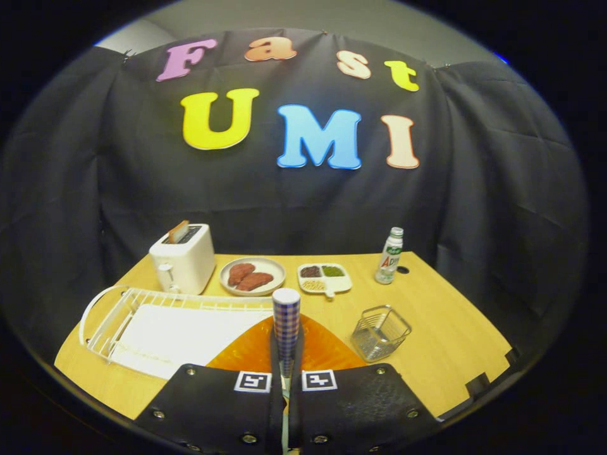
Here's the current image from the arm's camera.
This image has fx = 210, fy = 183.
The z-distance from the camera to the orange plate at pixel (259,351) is 0.087 m.
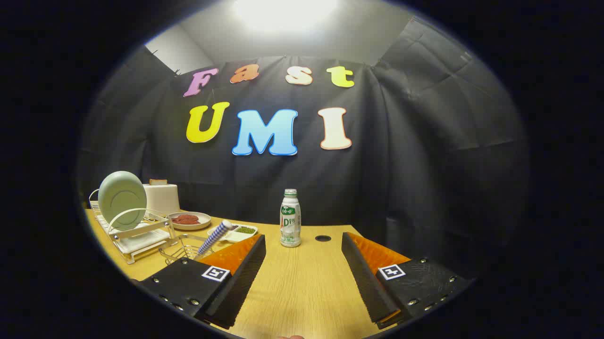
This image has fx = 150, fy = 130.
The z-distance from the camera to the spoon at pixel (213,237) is 0.142 m.
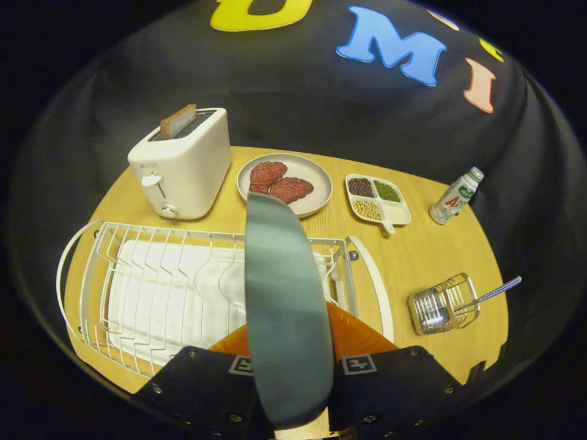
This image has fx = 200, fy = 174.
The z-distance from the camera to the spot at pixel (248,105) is 0.479 m.
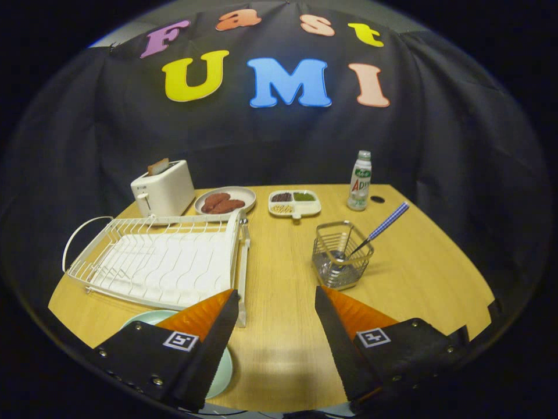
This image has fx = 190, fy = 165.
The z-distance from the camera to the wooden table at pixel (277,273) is 0.335 m.
